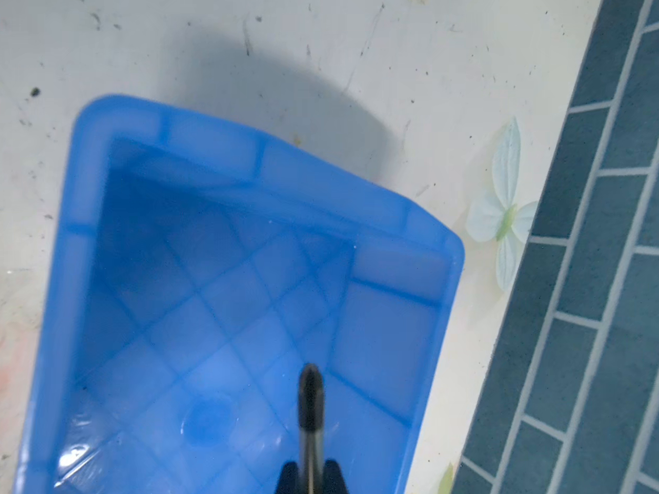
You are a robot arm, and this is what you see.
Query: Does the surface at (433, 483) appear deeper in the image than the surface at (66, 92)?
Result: Yes
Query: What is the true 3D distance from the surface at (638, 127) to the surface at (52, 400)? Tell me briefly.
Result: Just about 17 inches.
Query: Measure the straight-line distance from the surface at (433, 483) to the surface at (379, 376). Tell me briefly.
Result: About 7 inches, straight-line.
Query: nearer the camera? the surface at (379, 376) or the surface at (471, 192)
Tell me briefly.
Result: The surface at (379, 376) is nearer.
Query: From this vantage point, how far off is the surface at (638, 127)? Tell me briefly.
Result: The depth is 13 inches.
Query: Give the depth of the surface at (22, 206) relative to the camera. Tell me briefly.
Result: The camera is 4 inches from the surface at (22, 206).
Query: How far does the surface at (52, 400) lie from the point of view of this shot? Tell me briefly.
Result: Looks like 3 inches.
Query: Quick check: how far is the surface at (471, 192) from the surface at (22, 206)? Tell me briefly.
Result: It comes to 9 inches.
